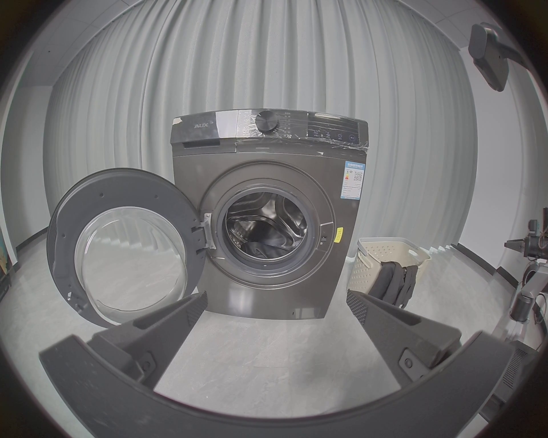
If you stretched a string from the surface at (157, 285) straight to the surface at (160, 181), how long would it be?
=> 29.4 centimetres
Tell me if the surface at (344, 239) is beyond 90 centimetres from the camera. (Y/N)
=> N
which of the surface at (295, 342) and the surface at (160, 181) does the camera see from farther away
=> the surface at (295, 342)
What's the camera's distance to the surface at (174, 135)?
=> 36.1 centimetres
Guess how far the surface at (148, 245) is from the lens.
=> 30.6 centimetres
